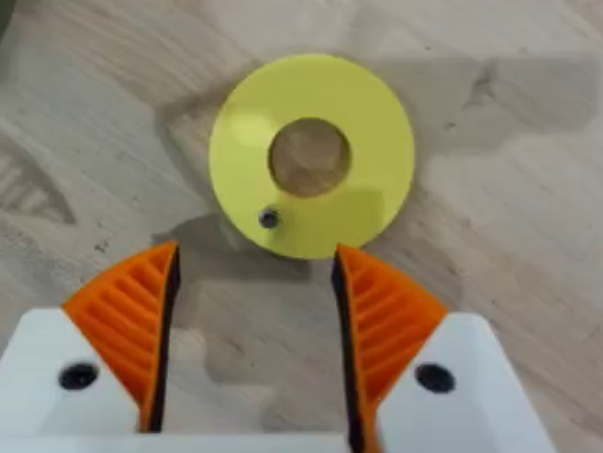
**Question:** How wide is the yellow disc at (311,85), for grasping purposes, in cm?
**Answer:** 8.7 centimeters.

**Question:** What's the distance from my viewpoint to the yellow disc at (311,85), in cm?
**Answer:** 21.3 centimeters.

